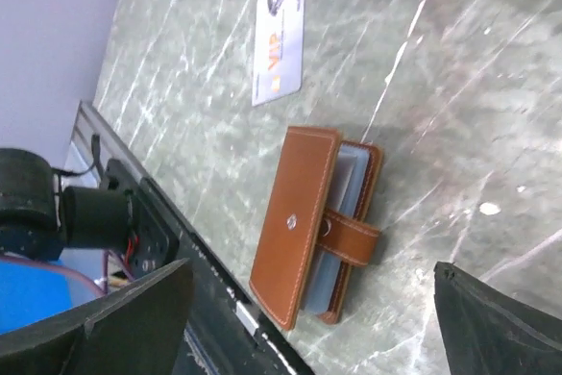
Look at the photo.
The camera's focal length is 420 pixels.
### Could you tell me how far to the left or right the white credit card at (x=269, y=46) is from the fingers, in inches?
left: 1.5

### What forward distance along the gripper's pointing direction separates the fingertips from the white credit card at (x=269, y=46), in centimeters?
21.2

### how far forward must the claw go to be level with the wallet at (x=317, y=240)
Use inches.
1.9

